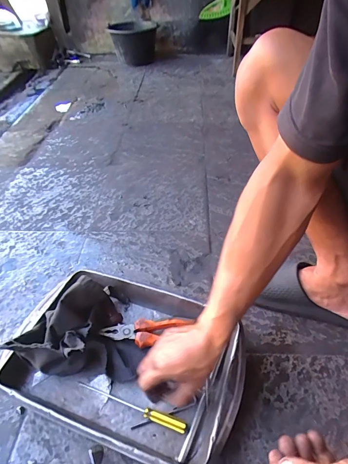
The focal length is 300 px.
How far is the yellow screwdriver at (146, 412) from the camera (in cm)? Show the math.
Edge pixels: (78, 383), (187, 429)
Real size across the line of sight ≈ 17.8 cm
Size in the image = √((187 − 78)² + (429 − 383)²) = 118 px
Depth = focal length × real size / size in the image = 300 × 17.8 / 118 = 45.3 cm
